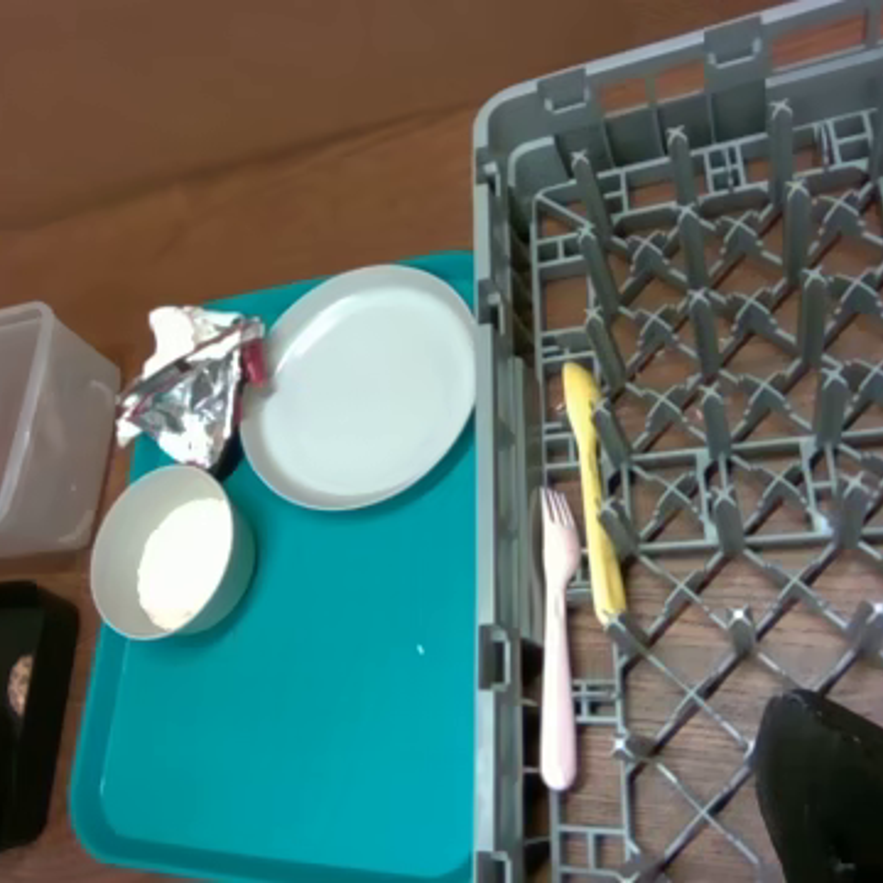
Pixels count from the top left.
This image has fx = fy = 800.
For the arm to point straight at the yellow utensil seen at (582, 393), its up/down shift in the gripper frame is 10 centimeters down.
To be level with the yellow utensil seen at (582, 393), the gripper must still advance 36 centimeters.
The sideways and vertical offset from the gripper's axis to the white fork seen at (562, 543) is 10 centimeters to the right and 16 centimeters down.
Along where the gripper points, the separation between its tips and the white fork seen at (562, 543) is 30 centimeters.
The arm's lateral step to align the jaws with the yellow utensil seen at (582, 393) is 11 centimeters to the right.
